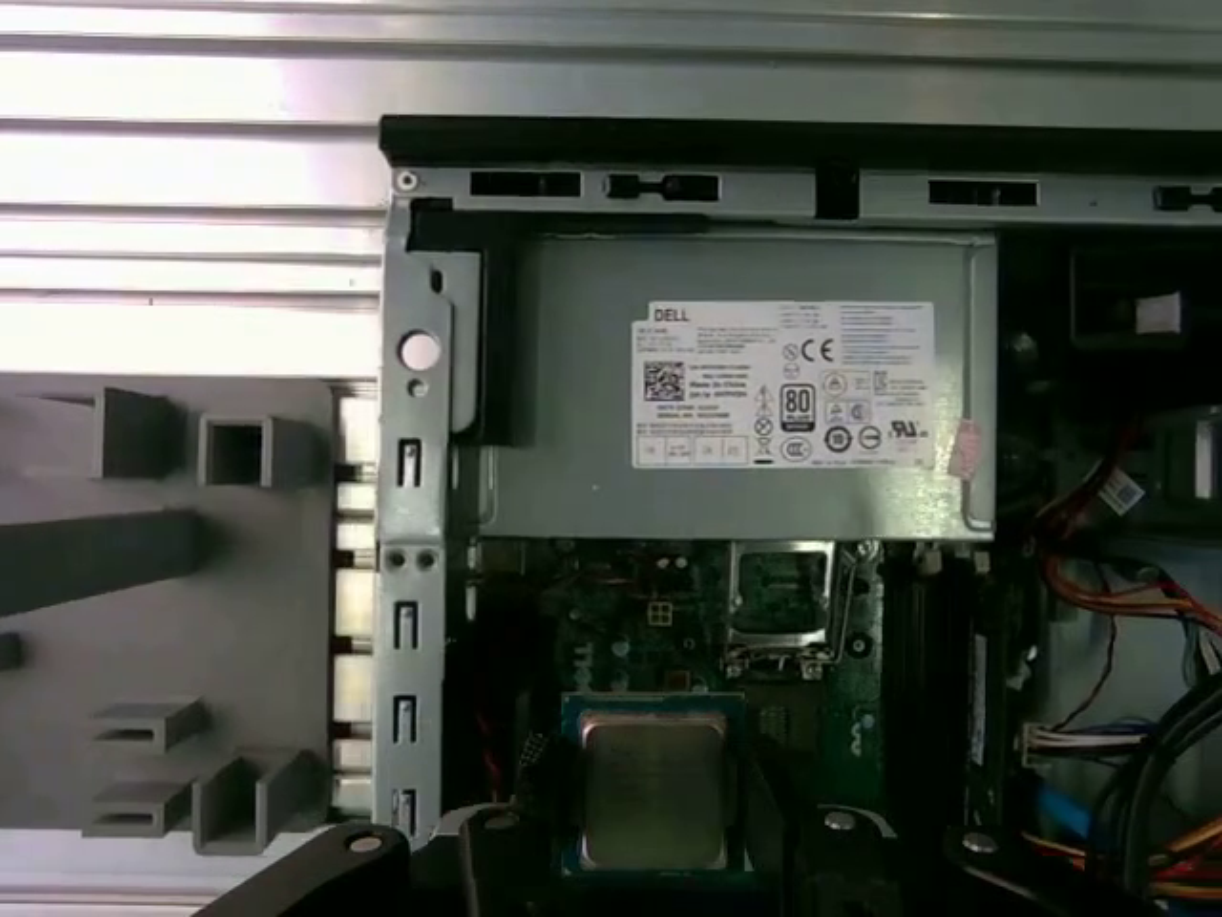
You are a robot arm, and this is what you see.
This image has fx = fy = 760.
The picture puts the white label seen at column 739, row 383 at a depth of 19.3 cm.
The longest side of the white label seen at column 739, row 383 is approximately 7.7 cm.
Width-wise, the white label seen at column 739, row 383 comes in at 4.2 cm.
